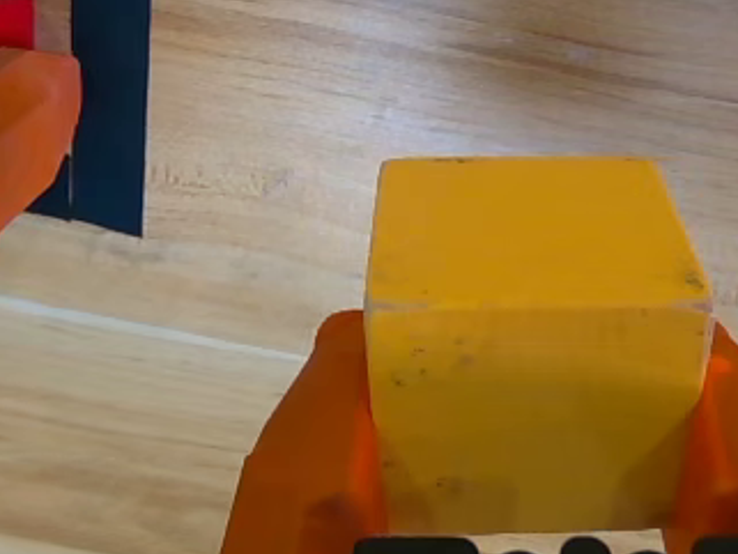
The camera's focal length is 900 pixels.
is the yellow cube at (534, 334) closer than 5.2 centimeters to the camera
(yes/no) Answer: no
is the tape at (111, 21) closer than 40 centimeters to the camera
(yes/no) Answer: yes
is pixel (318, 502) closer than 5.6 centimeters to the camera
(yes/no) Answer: no
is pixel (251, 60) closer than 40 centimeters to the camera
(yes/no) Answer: yes
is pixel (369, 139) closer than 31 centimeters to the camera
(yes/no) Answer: yes
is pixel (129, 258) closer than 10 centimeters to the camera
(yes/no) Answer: no
